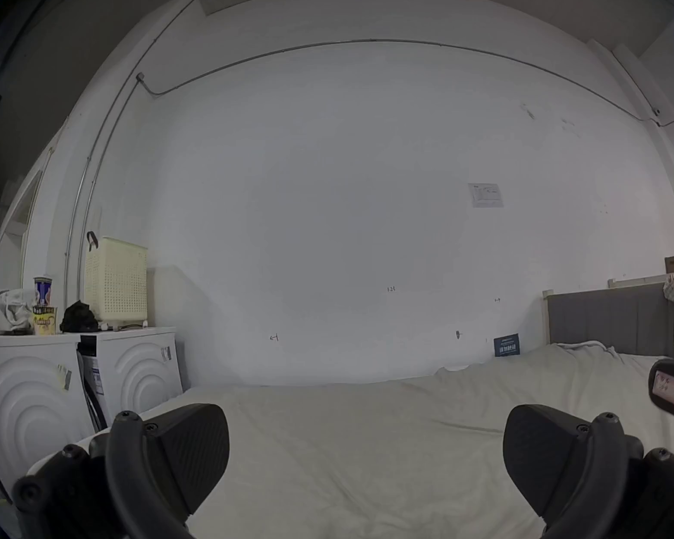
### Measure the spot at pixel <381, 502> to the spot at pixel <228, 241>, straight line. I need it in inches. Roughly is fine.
56 in

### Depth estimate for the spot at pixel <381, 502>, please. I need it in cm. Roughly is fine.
31 cm

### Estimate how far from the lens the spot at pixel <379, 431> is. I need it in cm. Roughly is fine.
58 cm

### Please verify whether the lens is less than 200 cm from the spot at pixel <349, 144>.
Yes

